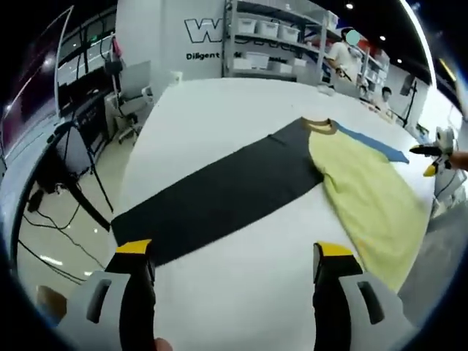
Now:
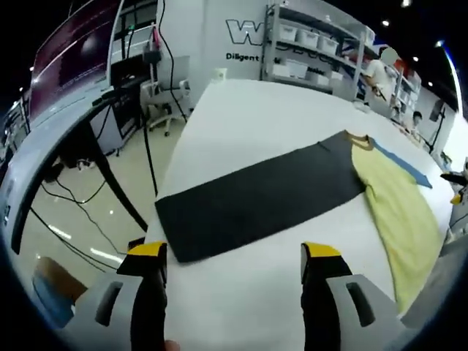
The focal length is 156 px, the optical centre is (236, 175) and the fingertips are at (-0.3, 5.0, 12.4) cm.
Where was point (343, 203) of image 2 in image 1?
[298, 197]
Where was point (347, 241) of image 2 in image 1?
[307, 238]
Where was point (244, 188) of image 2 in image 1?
[192, 194]
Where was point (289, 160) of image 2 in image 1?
[236, 159]
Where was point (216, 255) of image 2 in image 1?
[177, 258]
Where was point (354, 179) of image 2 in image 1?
[310, 169]
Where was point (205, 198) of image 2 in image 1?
[155, 209]
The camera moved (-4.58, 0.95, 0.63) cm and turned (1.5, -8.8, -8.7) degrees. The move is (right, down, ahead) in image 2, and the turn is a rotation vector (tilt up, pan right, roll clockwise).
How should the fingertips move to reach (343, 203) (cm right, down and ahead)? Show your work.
In image 1: (298, 197)
Lens distortion: too large to triangulate
Depth by eye ≈ 18.8 cm
Right of the camera ≈ 15.7 cm
Down from the camera ≈ 4.2 cm
Offset = (right, down, depth) − fingertips = (15.7, 4.2, 18.8) − (-0.3, 5.0, 12.4) = (16.0, -0.8, 6.4) cm
Would the fingertips close on that exact spot? no
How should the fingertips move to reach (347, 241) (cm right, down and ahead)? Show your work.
In image 1: (307, 238)
Lens distortion: too large to triangulate
Depth by eye ≈ 14.5 cm
Right of the camera ≈ 13.9 cm
Down from the camera ≈ 8.4 cm
Offset = (right, down, depth) − fingertips = (13.9, 8.4, 14.5) − (-0.3, 5.0, 12.4) = (14.2, 3.4, 2.1) cm
Would the fingertips close on that exact spot? no
